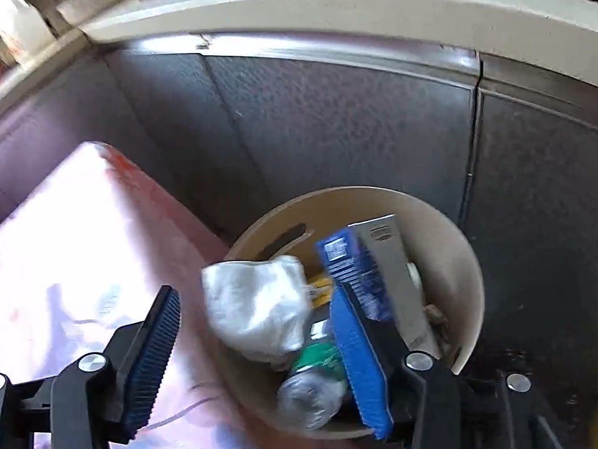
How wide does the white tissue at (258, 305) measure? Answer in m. 0.082 m.
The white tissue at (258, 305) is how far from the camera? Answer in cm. 27.8 cm.
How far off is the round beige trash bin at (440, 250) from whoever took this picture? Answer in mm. 270 mm.
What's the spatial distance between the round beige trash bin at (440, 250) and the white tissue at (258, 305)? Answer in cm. 16.0 cm.
